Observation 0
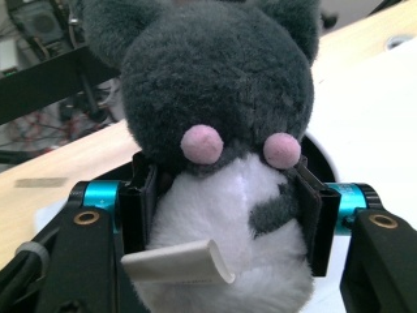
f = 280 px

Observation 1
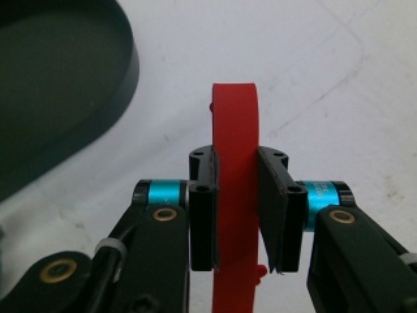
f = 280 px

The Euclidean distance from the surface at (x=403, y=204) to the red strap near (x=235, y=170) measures 0.180m.
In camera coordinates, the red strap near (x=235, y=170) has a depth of 0.091m.
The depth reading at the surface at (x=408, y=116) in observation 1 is 0.229m.
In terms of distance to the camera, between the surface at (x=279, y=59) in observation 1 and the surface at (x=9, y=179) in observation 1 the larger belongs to the surface at (x=279, y=59) in observation 1.
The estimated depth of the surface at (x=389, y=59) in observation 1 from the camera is 0.246m.
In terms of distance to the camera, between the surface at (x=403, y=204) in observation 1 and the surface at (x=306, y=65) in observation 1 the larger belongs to the surface at (x=306, y=65) in observation 1.
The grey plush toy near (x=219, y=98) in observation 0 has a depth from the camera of 0.076m.
